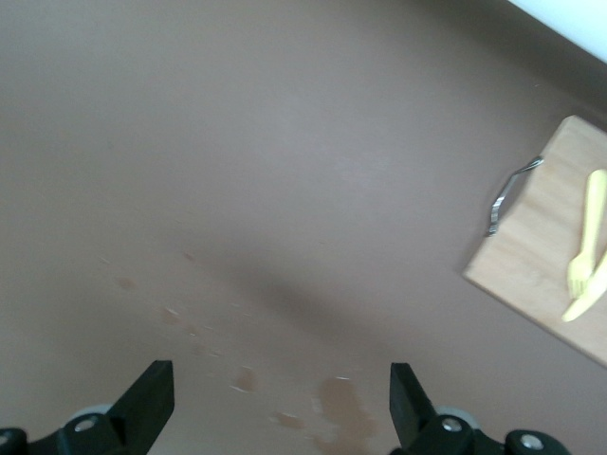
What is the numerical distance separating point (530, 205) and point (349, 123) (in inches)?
9.88

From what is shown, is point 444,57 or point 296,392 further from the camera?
point 296,392

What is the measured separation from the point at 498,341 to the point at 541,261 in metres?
0.118

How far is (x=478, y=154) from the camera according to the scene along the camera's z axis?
466 millimetres

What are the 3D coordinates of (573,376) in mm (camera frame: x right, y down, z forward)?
(350, 191, 478)

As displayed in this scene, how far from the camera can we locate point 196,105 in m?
0.477

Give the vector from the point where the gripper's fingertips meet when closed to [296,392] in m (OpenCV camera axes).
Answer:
(-0.003, 0.157, 0.333)

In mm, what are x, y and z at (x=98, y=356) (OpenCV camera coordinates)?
(-289, 174, 505)

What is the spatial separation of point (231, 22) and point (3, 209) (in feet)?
1.304

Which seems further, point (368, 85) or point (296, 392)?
point (296, 392)

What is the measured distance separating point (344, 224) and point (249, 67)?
23.6cm

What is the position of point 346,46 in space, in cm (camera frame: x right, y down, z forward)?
(5.1, -23.5, 46.4)

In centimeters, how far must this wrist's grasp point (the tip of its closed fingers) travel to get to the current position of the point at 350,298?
33.0

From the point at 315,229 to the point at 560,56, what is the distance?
37.4cm

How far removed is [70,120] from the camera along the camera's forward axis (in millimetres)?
485

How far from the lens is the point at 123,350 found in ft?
1.650

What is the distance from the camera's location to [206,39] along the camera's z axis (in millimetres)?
470

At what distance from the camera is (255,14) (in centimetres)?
46.6

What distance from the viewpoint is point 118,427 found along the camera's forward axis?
111mm

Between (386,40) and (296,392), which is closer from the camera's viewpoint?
(386,40)

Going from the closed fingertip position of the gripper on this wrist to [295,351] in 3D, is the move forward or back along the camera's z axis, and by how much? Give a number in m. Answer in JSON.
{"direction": "forward", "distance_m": 0.329}

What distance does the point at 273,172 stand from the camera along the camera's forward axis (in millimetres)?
479

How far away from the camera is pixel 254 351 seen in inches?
19.51

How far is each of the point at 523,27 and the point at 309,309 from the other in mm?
447

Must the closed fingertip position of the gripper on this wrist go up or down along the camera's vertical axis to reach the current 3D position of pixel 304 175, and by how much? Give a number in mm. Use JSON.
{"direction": "up", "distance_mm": 135}
